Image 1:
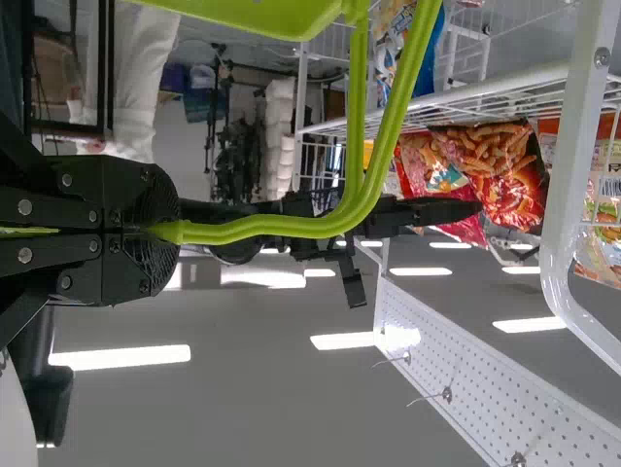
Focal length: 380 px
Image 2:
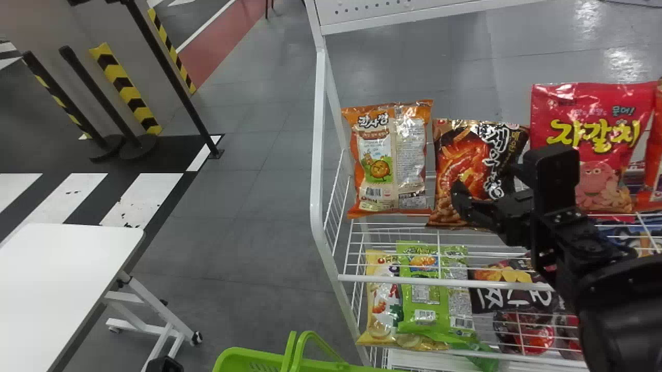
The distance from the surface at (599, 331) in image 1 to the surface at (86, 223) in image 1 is 0.327 m.
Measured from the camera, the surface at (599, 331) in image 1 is 0.272 m away.
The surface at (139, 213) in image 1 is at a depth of 0.164 m.
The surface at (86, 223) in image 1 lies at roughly 0.137 m from the camera.
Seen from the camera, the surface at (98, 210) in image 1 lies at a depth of 0.142 m.
